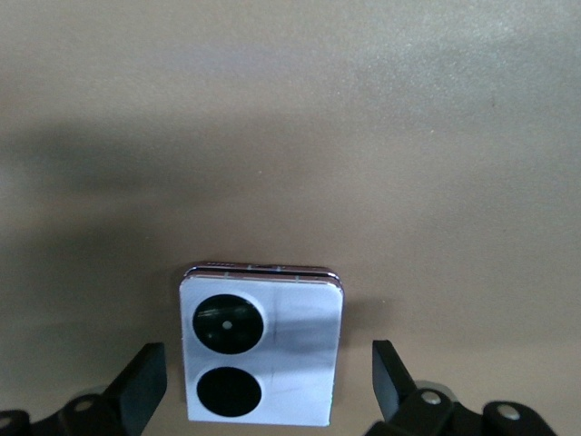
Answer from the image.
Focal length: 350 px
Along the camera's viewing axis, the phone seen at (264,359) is 0.160m out.
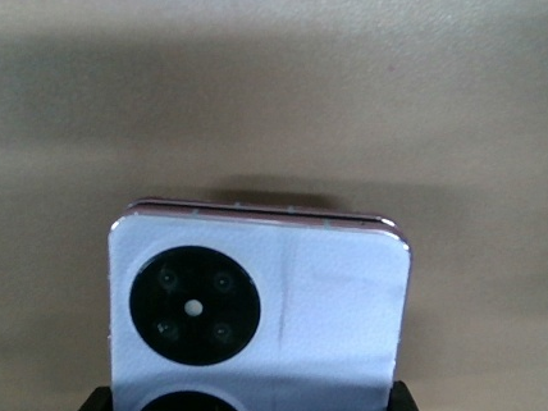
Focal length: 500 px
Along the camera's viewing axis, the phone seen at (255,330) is 0.119m out.
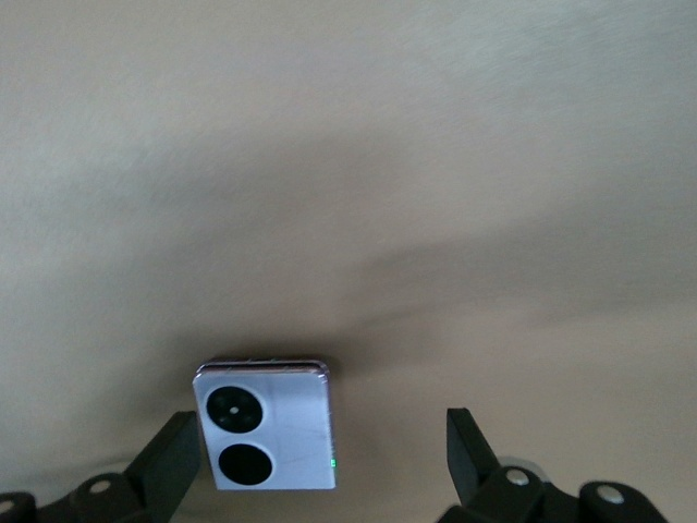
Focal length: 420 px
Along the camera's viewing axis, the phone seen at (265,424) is 0.228m out.
